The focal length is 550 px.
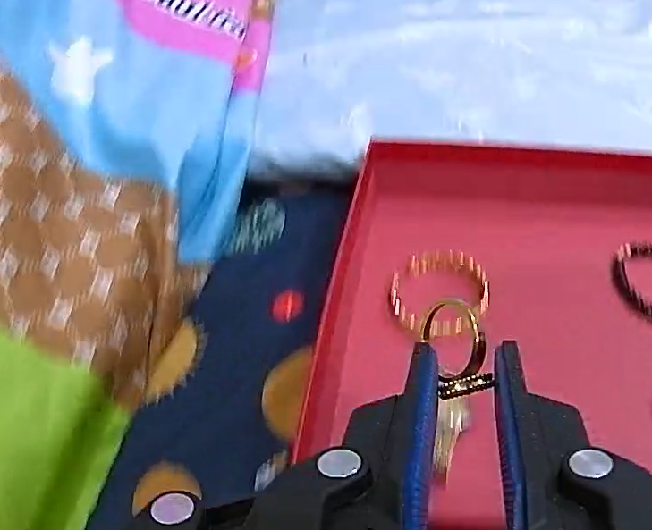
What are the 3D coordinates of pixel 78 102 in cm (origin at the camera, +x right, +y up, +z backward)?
(-18.5, 10.9, -35.7)

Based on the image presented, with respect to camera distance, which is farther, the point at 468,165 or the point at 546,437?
the point at 468,165

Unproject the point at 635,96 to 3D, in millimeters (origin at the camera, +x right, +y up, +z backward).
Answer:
(254, 140, -390)

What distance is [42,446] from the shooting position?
0.226 metres

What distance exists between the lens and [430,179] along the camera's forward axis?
14.22 inches

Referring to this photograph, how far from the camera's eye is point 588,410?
0.248 meters

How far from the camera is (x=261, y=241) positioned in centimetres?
37.6

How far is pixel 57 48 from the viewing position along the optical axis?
35.6 centimetres

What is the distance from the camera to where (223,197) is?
38.0cm

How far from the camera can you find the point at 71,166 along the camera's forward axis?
0.338 m

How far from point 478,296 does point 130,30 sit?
0.341 meters

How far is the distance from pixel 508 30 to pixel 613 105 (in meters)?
0.157

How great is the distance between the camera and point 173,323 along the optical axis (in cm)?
32.7

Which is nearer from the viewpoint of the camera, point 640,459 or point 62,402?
point 640,459

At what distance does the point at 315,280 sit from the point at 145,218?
0.117m

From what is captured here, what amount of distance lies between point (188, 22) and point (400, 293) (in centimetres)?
30.2

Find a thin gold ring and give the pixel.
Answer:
(453, 340)

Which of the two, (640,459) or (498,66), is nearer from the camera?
(640,459)
